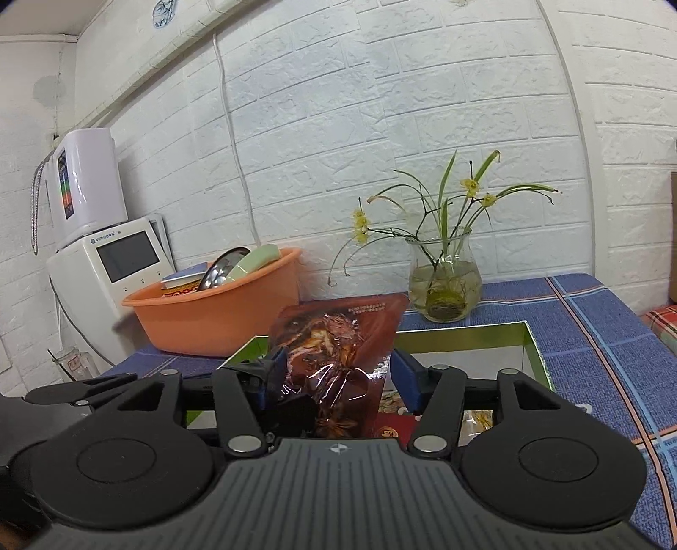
- At what distance from the camera does the point at x=139, y=441 appear?
- 4.9 cm.
- Which is closer to where the photo was taken from, the point at x=185, y=155 or the point at x=411, y=34?
- The point at x=411, y=34.
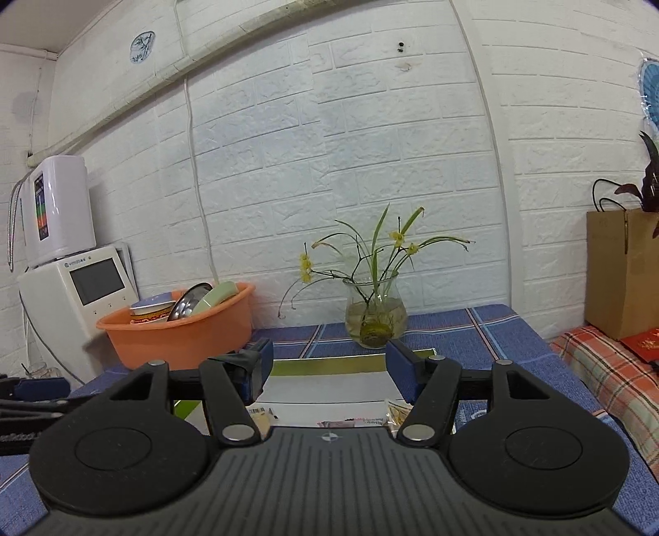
- At what distance from the camera does the point at x=121, y=344 appear?
- 48.2 cm.
- Which is closer to where the photo was taken from, the point at x=181, y=353 or the point at x=571, y=258?
- The point at x=181, y=353.
